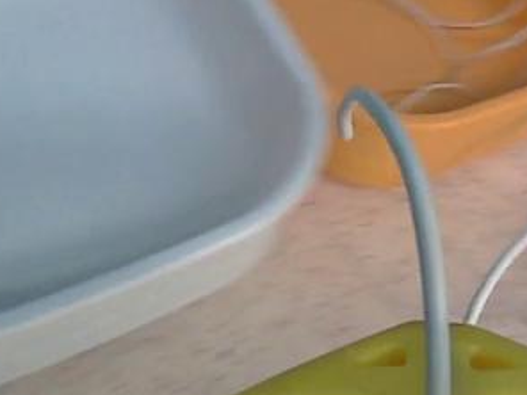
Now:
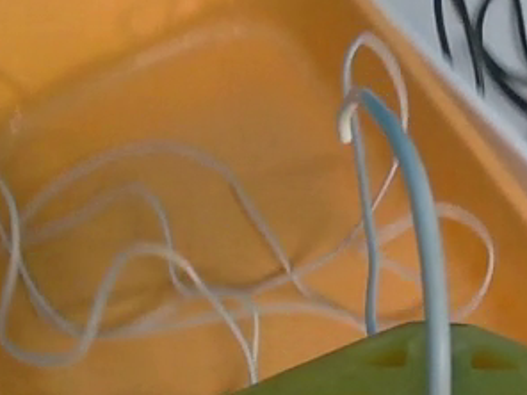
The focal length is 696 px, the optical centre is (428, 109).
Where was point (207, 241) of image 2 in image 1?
out of view
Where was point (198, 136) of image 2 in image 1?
out of view
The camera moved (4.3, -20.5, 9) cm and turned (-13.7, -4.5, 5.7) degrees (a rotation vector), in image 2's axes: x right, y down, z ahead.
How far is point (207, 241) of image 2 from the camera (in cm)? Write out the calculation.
Match in image 1: out of view, so can't triangulate
Estimated depth: about 25.7 cm
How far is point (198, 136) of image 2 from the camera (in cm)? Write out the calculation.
Match in image 1: out of view, so can't triangulate
Estimated depth: about 27.5 cm
